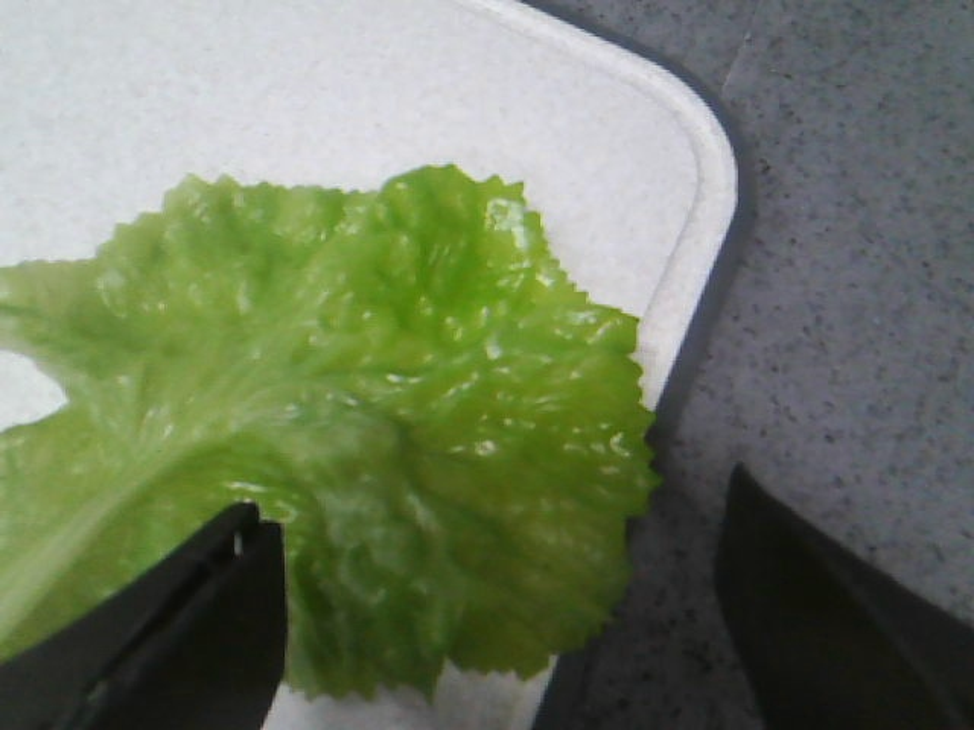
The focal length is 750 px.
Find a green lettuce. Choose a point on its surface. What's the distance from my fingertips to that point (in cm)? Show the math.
Where the fingertips would meet: pixel (501, 553), depth: about 11.7 cm
Green lettuce: pixel (381, 365), depth: about 14.3 cm
Ahead = object depth - fingertip depth = 14.3 - 11.7 = 2.6 cm
Right of the fingertips: about -2.2 cm
Down from the fingertips: about -2.8 cm
Straight-line distance = sqrt(ahead^2 + right^2 + down^2) = sqrt(2.6^2 + (-2.2)^2 + (-2.8)^2) = 4.4 cm
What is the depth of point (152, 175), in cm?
17.6
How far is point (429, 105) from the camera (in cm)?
19.2
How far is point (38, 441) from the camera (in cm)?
13.3
